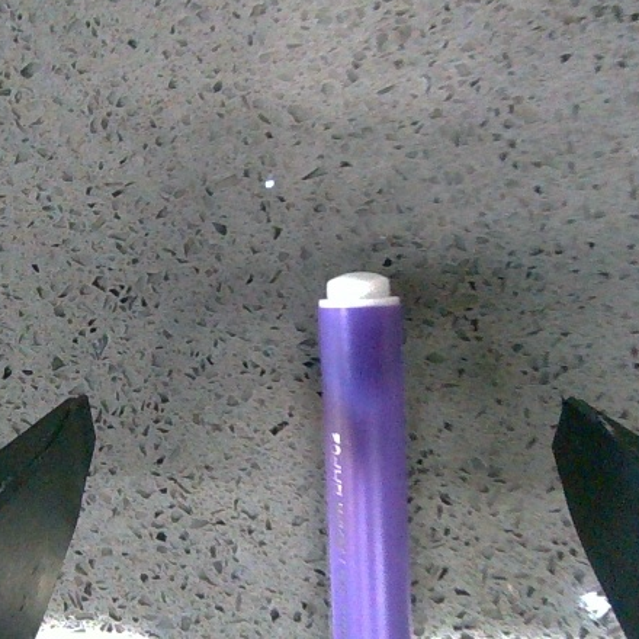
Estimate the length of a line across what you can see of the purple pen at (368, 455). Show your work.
Actual size ≈ 1.5 cm
Opposite edges: (325, 458), (405, 454)
Size in the image = sqrt((405 - 325)^2 + (458 - 454)^2) = 80 px
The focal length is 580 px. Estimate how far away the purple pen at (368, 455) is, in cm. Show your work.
Distance = focal length * actual size / size in the image = 580 * 1.5 / 80 = 10.9 cm
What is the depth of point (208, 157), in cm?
12.0
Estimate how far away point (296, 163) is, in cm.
11.9
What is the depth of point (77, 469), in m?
0.103
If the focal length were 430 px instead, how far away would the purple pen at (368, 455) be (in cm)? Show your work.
Distance = focal length * actual size / size in the image = 430 * 1.5 / 80 = 8.1 cm
